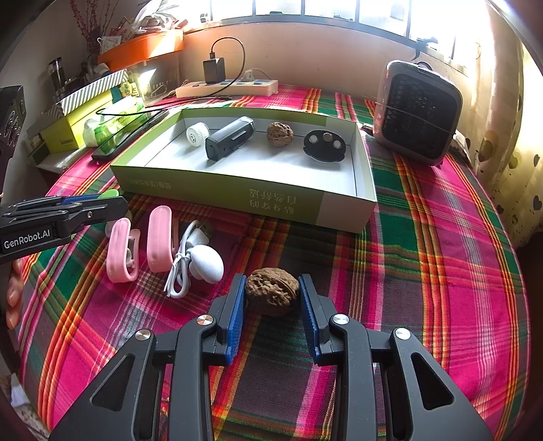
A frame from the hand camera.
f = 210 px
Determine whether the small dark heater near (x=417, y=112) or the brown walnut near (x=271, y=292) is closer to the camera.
Comparing the small dark heater near (x=417, y=112) and the brown walnut near (x=271, y=292), the smaller distance from the camera belongs to the brown walnut.
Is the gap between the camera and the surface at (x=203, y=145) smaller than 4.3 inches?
No.
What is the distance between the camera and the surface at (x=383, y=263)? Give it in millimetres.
From the lens, the surface at (x=383, y=263) is about 136 millimetres away.
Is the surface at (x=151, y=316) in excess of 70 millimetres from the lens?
Yes.
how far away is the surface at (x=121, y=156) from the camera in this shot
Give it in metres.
The distance from the camera to the surface at (x=121, y=156) is 0.17 metres.
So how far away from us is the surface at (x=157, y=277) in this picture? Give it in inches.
The surface at (x=157, y=277) lies at roughly 5 inches from the camera.
